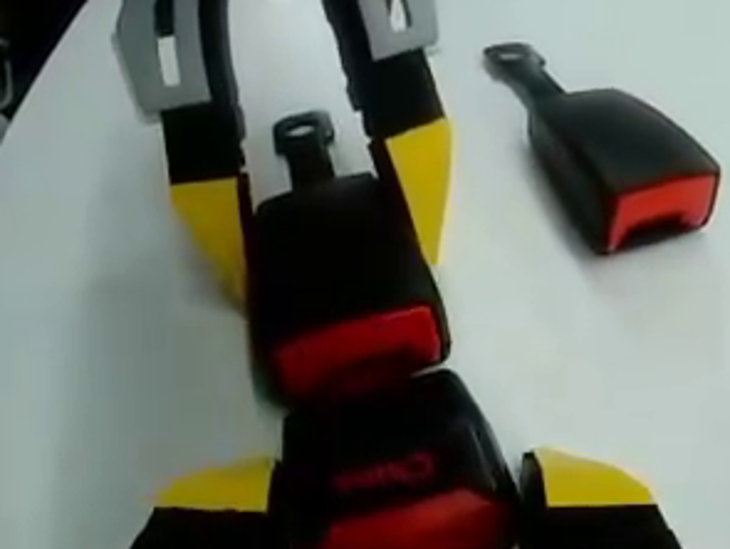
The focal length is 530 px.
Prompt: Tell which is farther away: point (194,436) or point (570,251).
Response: Point (570,251)

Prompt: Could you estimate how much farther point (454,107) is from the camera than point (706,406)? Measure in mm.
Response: Roughly 116 millimeters

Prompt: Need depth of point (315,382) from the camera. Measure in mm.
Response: Roughly 128 millimeters

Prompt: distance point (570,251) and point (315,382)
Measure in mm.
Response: Roughly 97 millimeters

